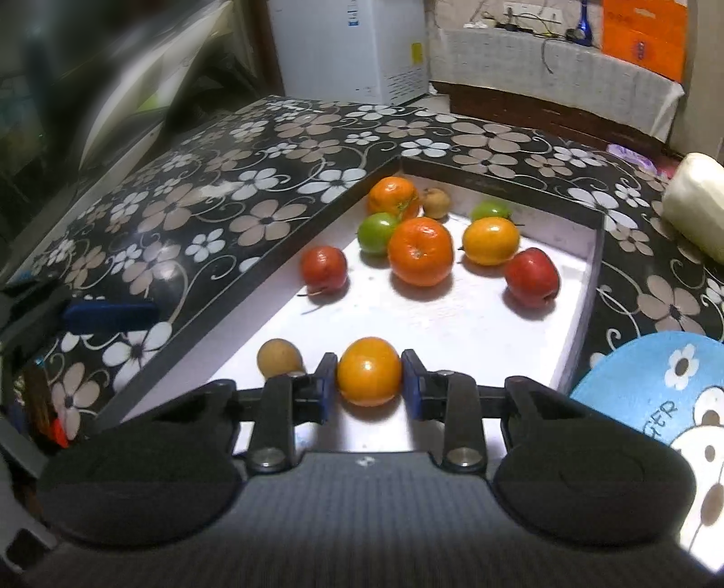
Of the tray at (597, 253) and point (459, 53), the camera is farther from point (459, 53).
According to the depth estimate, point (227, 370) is 7.4in from the camera.
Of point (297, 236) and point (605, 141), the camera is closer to point (297, 236).
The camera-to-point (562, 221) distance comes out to 8.3in.
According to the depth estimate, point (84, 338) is 8.6in from the camera.
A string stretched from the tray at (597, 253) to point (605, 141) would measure 61.4in.
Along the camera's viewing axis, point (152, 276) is 10.4in out.
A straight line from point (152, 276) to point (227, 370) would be 5.9in long.
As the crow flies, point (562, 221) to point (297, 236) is 7.3in.
